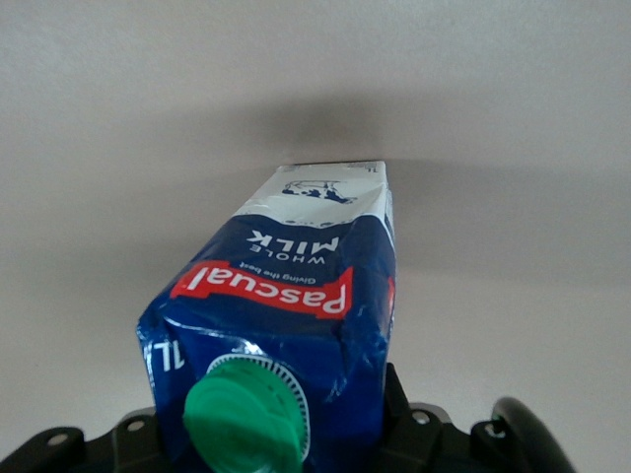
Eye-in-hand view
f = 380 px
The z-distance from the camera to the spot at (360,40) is 23.0 centimetres.
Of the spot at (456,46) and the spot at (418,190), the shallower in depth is the spot at (456,46).
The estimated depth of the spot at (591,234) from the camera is 25.7 centimetres.
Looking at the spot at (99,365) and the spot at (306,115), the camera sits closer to the spot at (306,115).
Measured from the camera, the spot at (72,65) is 26.7 centimetres away.
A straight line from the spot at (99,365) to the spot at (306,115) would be 35.1 centimetres long.
